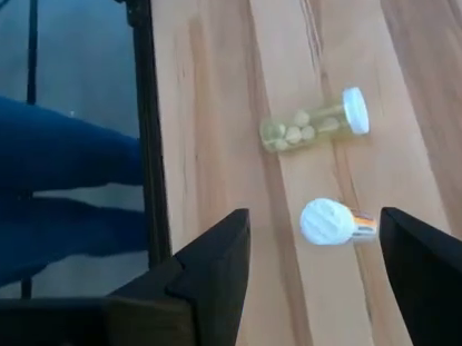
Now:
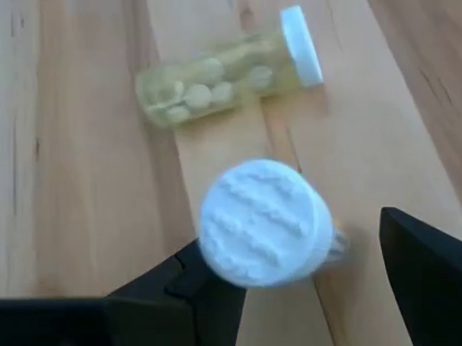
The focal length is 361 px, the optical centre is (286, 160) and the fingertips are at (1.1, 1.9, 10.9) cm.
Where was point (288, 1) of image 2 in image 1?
[351, 72]
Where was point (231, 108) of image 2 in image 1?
[313, 143]
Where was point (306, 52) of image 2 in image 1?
[357, 118]
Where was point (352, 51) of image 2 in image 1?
[388, 110]
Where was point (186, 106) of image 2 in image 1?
[287, 141]
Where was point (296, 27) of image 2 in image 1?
[352, 103]
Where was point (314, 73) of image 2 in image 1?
[362, 130]
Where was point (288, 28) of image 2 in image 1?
[347, 105]
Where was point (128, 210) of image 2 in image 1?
[251, 198]
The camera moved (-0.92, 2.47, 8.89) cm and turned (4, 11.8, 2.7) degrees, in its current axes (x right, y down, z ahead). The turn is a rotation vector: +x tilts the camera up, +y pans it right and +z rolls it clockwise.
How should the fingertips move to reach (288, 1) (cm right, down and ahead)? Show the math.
In image 1: (351, 72)
Lens distortion: small
Without the rotation = (351, 72) rotated by (-4, -11.8, -2.7) degrees = (272, 98)
Disparity in y = 98 - 1 = 97 px
Pixels from centre = 98 - 160 = -62 px
Depth = (focal length * move down - pixels from centre * move ahead) / disparity = (361 * 2.47 - (-62) * 8.89) / 97 = (891.67 - (-551.18)) / 97 = 1442.85 / 97 = 14.9 cm
Right of the camera = (x - centre x) * depth / focal length = (288 - 286) * 14.9 / 361 = 0.1 cm
Down from the camera = (y - centre y) * depth / focal length = (1 - 160) * 14.9 / 361 = -6.6 cm
Offset = (right, down, depth) - fingertips = (0.1, -6.6, 14.9) - (1.1, 1.9, 10.9) = (-1.0, -8.5, 4.0) cm
Between the fingers? no
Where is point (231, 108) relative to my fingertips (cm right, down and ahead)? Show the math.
In image 1: (313, 143)
Lens distortion: small
Without the rotation = (313, 143) rotated by (-4, -11.8, -2.7) degrees = (238, 169)
Disparity in y = 169 - 108 = 61 px
Pixels from centre = 169 - 160 = 9 px
Depth = (focal length * move down - pixels from centre * move ahead) / disparity = (361 * 2.47 - 9 * 8.89) / 61 = (891.67 - 80.01) / 61 = 811.66 / 61 = 13.3 cm
Right of the camera = (x - centre x) * depth / focal length = (231 - 286) * 13.3 / 361 = -2.0 cm
Down from the camera = (y - centre y) * depth / focal length = (108 - 160) * 13.3 / 361 = -1.9 cm
Offset = (right, down, depth) - fingertips = (-2.0, -1.9, 13.3) - (1.1, 1.9, 10.9) = (-3.1, -3.8, 2.4) cm
Between the fingers? no
